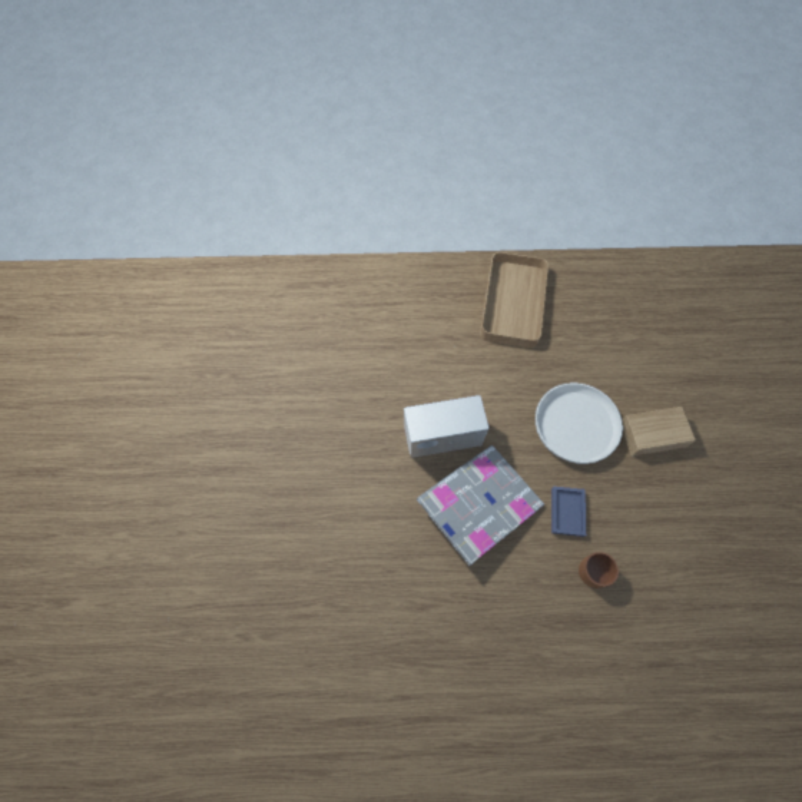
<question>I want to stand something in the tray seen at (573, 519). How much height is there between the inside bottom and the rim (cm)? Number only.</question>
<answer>0.8</answer>
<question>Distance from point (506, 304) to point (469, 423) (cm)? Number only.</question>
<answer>29.4</answer>
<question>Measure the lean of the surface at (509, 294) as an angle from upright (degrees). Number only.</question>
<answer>90</answer>
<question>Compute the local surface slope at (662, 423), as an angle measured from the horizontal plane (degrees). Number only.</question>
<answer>0</answer>
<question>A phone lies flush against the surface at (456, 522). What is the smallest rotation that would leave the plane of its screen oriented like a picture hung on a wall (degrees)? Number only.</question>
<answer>79</answer>
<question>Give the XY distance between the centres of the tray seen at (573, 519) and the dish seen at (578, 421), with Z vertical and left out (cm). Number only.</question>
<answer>14.9</answer>
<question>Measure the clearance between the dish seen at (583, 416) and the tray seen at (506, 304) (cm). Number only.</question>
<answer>9.3</answer>
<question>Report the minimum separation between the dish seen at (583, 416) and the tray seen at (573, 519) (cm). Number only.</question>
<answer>4.2</answer>
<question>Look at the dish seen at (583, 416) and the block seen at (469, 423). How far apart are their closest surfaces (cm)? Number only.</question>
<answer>9.2</answer>
